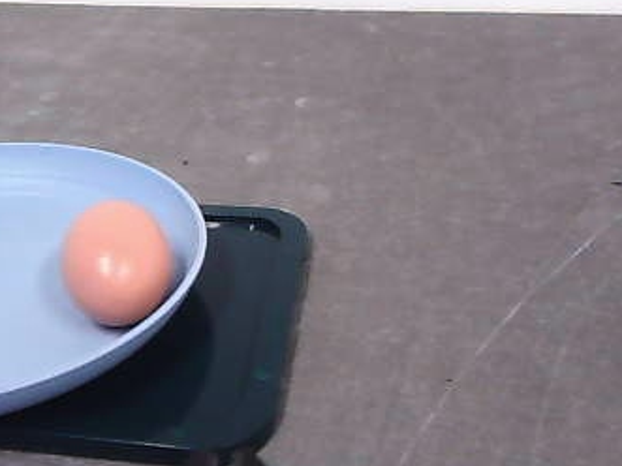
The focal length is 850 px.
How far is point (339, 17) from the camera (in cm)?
69.5
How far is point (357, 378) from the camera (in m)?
0.321
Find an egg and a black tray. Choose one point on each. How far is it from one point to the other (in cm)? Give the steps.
Egg: at (119, 267), depth ≈ 31.6 cm
Black tray: at (202, 389), depth ≈ 31.2 cm
Difference across the image ≈ 5.5 cm
Depth difference = 31.6 - 31.2 = 0.4 cm
Distance = sqrt(difference across the image^2 + depth difference^2) = sqrt(5.5^2 + 0.4^2) = 5.5 cm
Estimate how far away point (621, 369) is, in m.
0.322
